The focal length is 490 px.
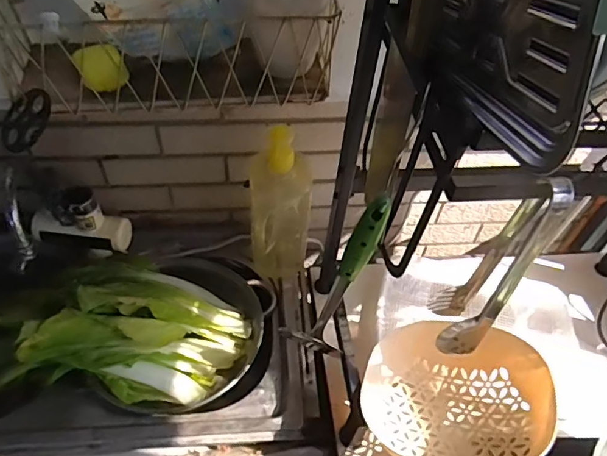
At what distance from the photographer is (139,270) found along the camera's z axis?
78.7 centimetres

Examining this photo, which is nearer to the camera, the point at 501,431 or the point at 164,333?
the point at 501,431

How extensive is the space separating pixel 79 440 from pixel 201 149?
46.2cm

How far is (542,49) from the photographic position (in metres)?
0.26

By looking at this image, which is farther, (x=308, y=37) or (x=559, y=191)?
(x=308, y=37)

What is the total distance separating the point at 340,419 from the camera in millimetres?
680

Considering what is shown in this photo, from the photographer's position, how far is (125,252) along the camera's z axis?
810 mm

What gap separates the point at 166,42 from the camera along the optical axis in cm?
47.7

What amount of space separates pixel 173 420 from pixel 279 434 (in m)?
0.15

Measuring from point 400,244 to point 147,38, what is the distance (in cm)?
67.8

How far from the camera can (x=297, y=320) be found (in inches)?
31.10

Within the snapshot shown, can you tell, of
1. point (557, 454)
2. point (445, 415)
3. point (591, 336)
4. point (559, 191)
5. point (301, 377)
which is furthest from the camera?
point (591, 336)

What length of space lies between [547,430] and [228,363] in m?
0.45

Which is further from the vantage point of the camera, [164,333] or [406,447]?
[164,333]

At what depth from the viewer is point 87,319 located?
68.0 cm

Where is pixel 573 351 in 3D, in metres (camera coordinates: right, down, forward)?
(0.408, 0.186, 0.738)

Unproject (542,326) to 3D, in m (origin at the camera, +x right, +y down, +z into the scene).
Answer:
(0.388, 0.160, 0.793)

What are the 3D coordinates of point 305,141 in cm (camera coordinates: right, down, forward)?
(0.3, -13.5, 75.8)

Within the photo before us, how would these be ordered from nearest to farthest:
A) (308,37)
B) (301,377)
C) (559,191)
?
(559,191) → (308,37) → (301,377)

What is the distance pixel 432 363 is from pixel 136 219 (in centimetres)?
54.4

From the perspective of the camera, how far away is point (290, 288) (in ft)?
2.67

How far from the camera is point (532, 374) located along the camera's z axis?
620 mm

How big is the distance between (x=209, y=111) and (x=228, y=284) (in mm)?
285
